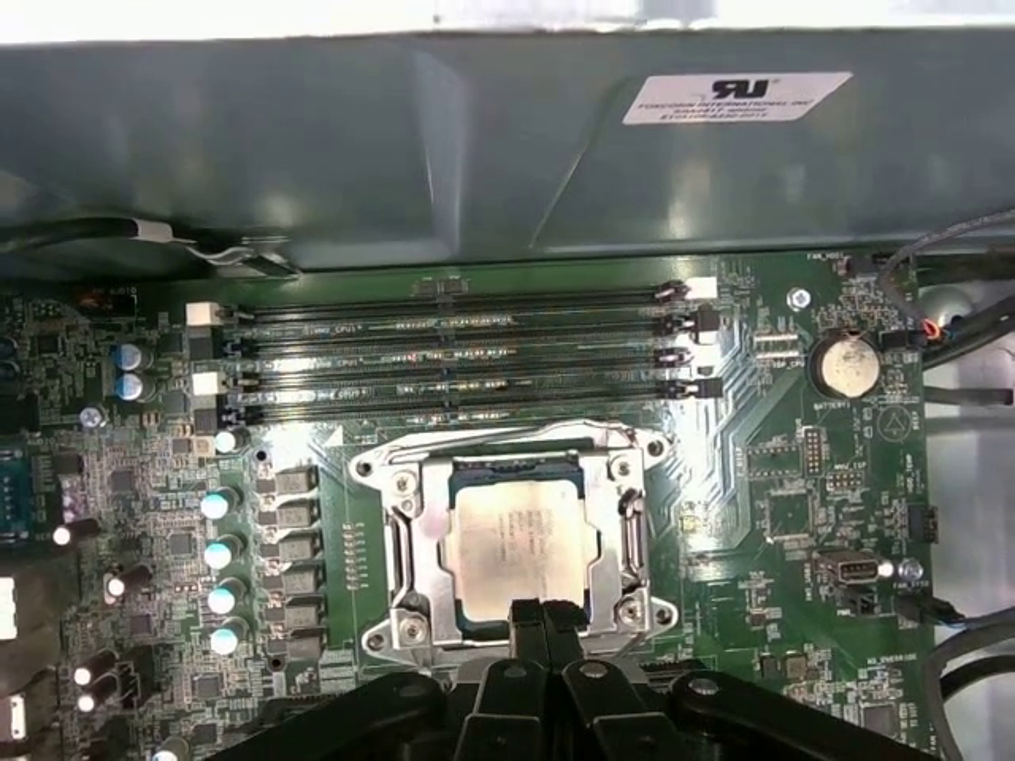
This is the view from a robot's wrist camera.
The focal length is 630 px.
At what distance from the camera does the coin battery appear?
Options: 32.5 cm | 20.5 cm
Answer: 20.5 cm
Report the point-to-point distance between the thin lever rod at (522, 433) and the silver cpu cover at (408, 547).
Options: 23.4 cm | 5.0 cm | 50.4 cm | 10.9 cm
Answer: 5.0 cm
Looking at the picture, what's the actual width of the coin battery?
Options: 5.0 cm | 2.4 cm | 7.2 cm | 3.4 cm
Answer: 2.4 cm
